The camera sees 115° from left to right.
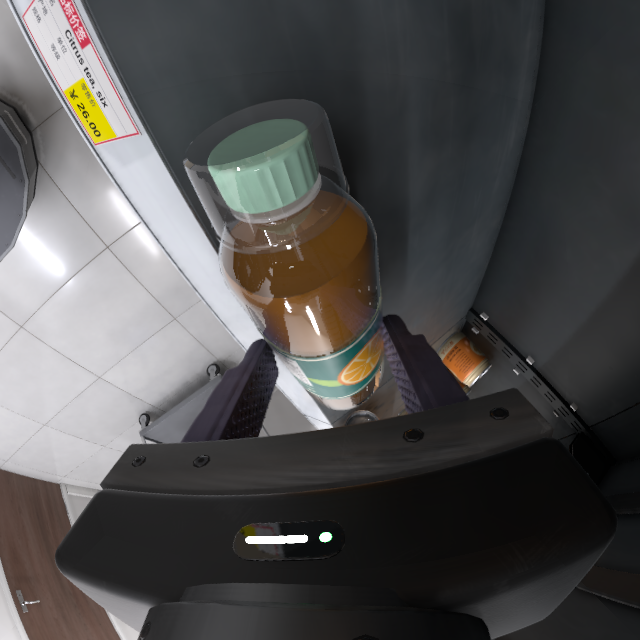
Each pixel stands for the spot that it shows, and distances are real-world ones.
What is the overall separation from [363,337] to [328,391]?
54 mm

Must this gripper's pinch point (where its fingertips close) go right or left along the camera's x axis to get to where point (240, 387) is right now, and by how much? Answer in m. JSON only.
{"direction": "left", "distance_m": 0.038}

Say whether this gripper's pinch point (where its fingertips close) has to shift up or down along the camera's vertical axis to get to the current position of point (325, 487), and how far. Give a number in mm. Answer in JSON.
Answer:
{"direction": "down", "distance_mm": 17}

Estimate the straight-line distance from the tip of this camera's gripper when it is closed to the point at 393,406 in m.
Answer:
0.543

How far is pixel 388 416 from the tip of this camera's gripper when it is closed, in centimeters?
60.6

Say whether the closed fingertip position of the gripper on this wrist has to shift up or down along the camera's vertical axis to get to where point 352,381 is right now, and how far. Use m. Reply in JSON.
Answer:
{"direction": "down", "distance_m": 0.020}

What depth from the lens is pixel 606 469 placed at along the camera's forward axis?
0.323 metres

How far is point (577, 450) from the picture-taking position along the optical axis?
0.356m

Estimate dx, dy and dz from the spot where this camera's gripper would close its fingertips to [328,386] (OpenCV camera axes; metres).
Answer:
(0.000, 0.023, -0.006)

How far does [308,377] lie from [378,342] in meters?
0.043

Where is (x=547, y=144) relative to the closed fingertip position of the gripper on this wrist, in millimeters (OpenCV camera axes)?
(216, -185, 35)

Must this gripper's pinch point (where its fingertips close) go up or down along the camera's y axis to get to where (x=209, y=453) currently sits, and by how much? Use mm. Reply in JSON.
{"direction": "down", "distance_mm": 18}

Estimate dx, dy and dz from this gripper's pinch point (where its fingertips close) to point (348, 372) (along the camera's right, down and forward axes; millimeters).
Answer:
(11, 13, -17)

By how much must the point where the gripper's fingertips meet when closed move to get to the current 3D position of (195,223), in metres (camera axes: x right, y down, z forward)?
(-0.059, -0.058, -0.057)

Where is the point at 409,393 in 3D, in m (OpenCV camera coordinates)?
(0.032, 0.026, 0.109)

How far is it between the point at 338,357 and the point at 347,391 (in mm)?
52

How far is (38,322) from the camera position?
3.531ft

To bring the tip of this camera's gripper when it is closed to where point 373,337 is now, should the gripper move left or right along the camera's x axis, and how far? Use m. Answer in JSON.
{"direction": "right", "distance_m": 0.023}

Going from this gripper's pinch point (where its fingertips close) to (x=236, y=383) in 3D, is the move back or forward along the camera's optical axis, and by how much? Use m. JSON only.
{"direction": "back", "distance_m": 0.053}

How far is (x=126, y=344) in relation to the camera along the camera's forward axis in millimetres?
1521
